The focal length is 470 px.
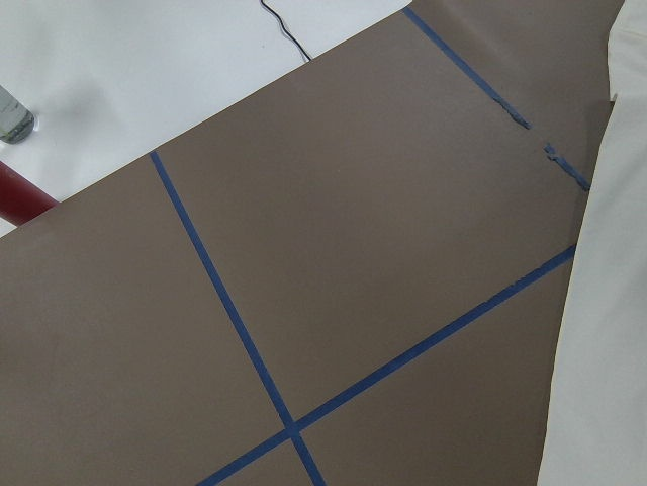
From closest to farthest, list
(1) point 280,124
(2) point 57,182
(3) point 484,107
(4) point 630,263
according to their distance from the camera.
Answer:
(4) point 630,263, (3) point 484,107, (1) point 280,124, (2) point 57,182

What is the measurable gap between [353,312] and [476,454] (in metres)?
0.176

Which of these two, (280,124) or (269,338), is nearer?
(269,338)

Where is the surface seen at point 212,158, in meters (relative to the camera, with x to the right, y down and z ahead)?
(-0.143, -0.112, 0.605)

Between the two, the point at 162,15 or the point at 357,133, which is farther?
the point at 162,15

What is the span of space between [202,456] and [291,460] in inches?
3.53

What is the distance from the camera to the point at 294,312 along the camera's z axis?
1.667ft

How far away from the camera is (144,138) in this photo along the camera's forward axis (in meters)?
0.773

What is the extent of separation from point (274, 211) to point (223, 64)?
0.382 m

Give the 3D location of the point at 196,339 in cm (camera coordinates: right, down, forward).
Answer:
(-13.9, 10.2, 51.3)

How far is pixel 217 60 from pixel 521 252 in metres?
0.600

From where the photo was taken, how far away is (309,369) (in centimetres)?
48.2

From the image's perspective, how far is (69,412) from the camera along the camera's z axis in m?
0.502

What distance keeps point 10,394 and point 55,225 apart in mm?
208

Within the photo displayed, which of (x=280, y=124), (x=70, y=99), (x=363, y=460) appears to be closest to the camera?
(x=363, y=460)

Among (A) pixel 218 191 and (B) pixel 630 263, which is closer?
(B) pixel 630 263

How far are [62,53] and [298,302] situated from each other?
0.732 meters

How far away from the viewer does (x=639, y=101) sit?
536 mm

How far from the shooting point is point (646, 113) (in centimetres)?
52.9

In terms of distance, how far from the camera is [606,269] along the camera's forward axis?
47.4cm

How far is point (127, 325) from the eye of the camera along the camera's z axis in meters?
0.532

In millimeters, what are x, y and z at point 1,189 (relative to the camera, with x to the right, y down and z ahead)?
(-442, -77, 642)

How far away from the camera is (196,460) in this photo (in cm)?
46.3
